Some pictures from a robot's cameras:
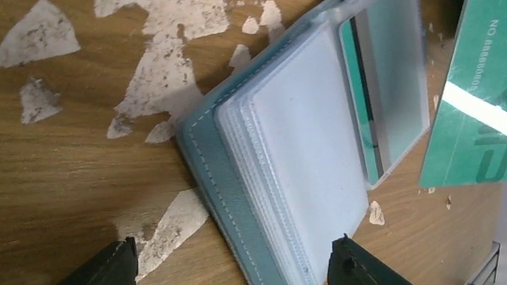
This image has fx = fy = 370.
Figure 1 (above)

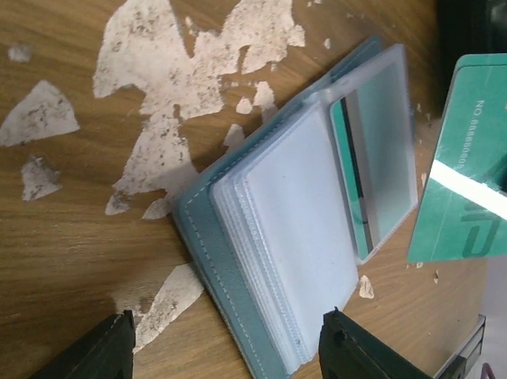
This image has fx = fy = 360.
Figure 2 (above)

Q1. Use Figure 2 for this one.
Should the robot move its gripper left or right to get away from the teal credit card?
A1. left

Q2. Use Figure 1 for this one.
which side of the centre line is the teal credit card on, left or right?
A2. right

